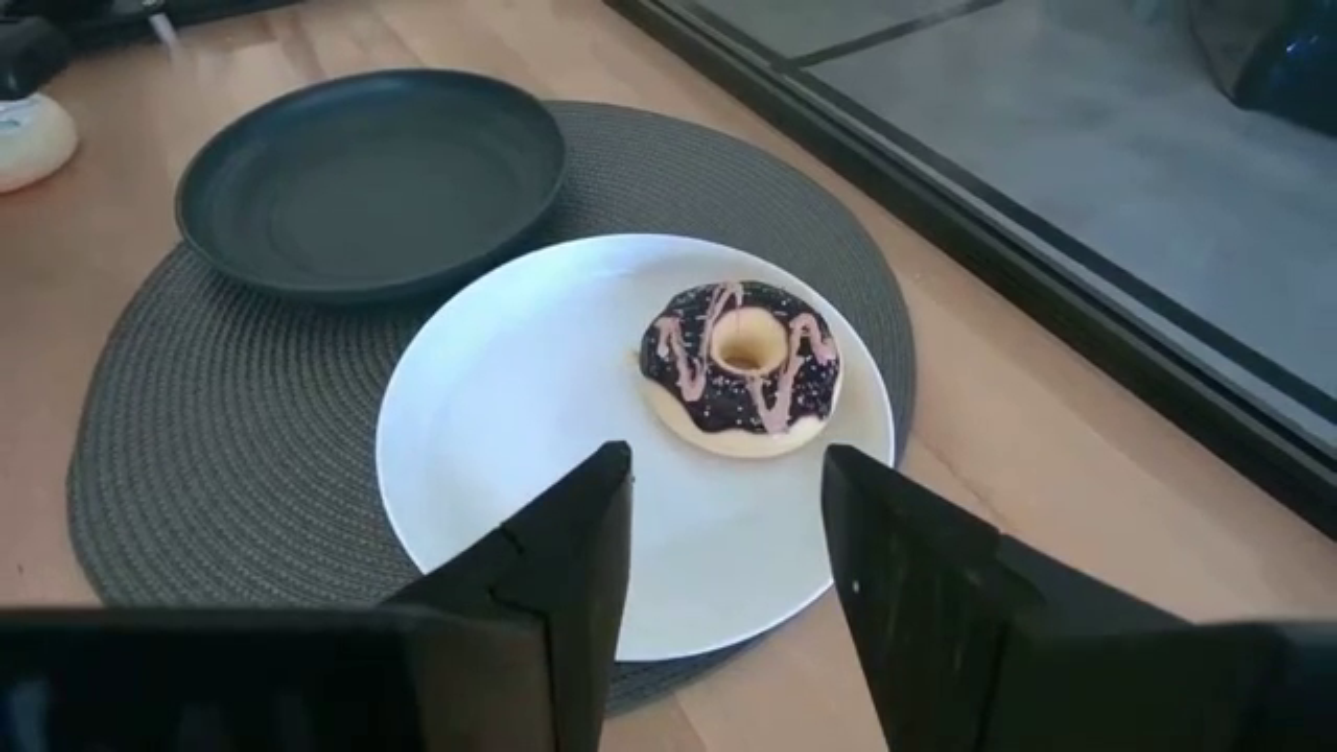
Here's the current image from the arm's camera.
If you stood where the camera is, facing the same way, which way, right or left, would you turn your head to look straight at the black plate at (368, 191)?
left
If someone accidentally deleted half the image and the black plate at (368, 191) vanished, which half went, left or right?
left
